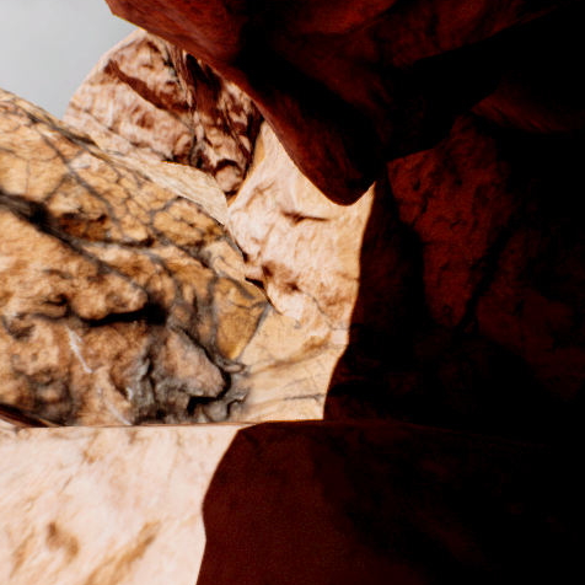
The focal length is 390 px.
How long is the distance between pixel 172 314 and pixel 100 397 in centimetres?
426

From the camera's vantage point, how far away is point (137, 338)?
1397cm

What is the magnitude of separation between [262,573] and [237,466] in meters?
1.37

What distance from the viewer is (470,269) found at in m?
12.8

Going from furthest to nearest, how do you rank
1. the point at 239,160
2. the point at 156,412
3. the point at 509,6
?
the point at 239,160 → the point at 156,412 → the point at 509,6

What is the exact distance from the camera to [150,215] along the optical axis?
16.5 m

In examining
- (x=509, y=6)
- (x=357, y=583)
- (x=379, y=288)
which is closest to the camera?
(x=509, y=6)

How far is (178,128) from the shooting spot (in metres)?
30.1

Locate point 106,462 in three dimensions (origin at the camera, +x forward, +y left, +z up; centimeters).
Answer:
(593, 287, -263)

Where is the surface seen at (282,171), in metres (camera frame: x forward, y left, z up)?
(17.03, 0.45, 5.16)

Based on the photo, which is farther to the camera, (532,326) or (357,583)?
(532,326)

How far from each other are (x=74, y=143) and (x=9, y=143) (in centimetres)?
358

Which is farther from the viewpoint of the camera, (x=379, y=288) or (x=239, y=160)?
(x=239, y=160)

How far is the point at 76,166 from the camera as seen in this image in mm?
16110

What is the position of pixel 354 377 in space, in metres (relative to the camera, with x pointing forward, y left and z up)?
(13.45, -2.14, -2.95)

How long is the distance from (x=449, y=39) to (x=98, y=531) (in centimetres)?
663

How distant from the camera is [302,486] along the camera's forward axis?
448 centimetres

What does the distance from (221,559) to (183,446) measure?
1.92 meters

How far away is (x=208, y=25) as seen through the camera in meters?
3.40

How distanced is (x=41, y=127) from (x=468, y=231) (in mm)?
18115

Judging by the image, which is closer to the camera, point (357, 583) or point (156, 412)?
point (357, 583)

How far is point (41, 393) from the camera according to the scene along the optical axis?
1120 cm

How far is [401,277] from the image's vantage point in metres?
14.7
